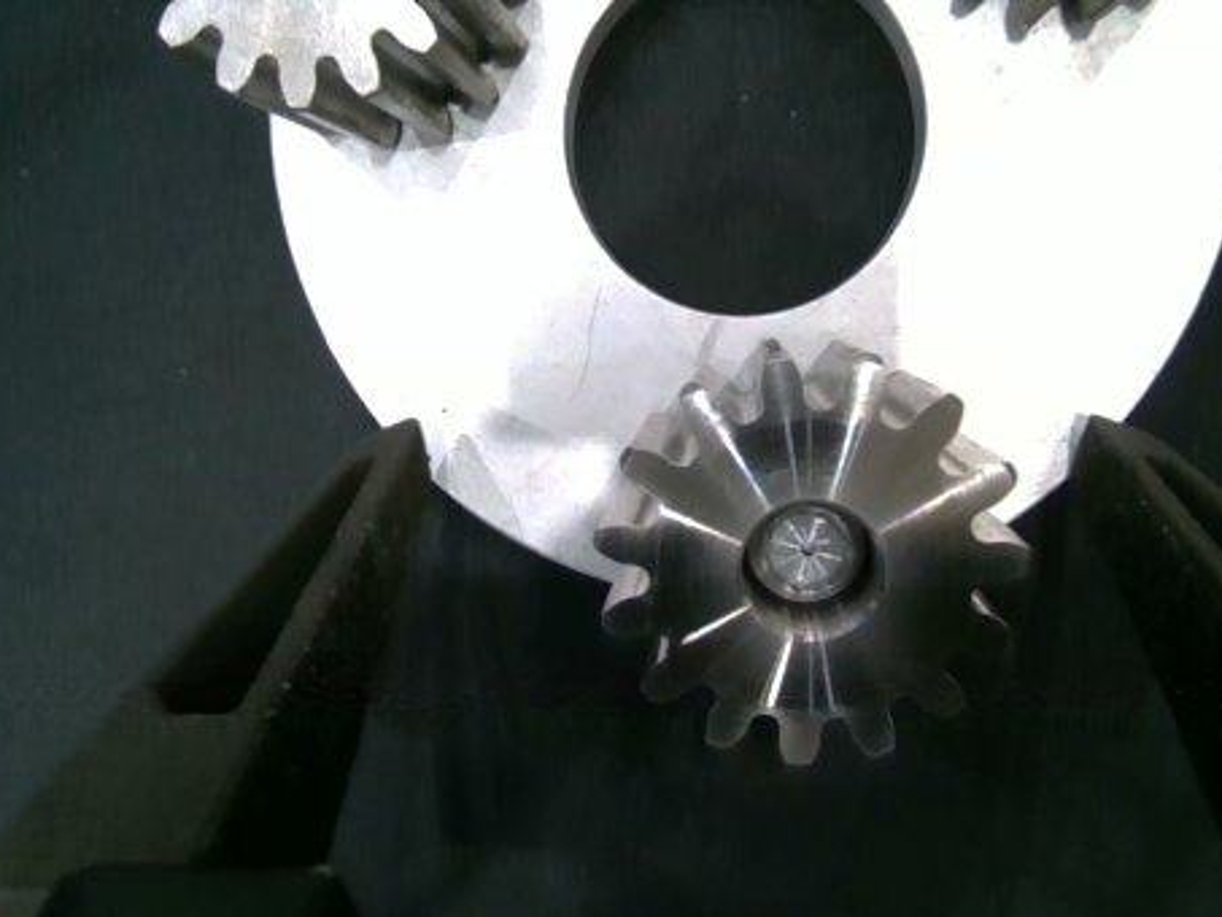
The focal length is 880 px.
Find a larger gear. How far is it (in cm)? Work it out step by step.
Location: (807, 578)
Endpoints: (641, 436), (955, 654)
Apparent size = √((955 - 641)² + (654 - 436)²) = 382 px
Actual size ≈ 4.6 cm
Depth = focal length × actual size / apparent size = 880 × 4.6 / 382 = 10.6 cm
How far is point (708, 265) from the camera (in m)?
0.13
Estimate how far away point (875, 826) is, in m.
0.14
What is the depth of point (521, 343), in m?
0.13
